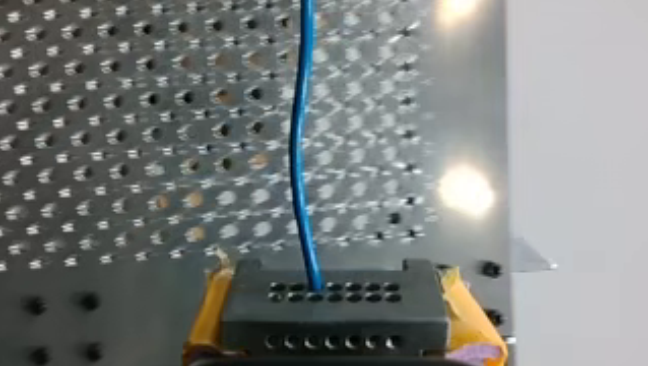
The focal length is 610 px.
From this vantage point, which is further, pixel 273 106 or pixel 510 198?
pixel 510 198

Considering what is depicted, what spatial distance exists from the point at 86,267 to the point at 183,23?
153 millimetres

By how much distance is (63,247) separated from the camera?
356 mm

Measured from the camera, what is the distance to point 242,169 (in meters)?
0.361

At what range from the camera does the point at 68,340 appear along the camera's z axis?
14.09 inches

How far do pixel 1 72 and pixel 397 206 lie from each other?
241 millimetres

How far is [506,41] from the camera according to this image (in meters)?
0.370

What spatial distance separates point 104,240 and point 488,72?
248 millimetres

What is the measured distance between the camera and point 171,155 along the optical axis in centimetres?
35.8

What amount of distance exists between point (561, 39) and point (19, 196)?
13.20 inches

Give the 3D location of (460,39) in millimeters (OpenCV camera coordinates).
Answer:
(81, -85, 367)

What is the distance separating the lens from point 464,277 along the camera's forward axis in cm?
37.4

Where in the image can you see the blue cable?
(297, 151)

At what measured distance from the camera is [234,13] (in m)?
0.357

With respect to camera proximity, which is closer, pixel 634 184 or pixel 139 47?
pixel 139 47

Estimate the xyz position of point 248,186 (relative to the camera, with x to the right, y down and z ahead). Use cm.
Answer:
(-4.5, 0.2, 36.2)

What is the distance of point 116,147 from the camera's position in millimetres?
355
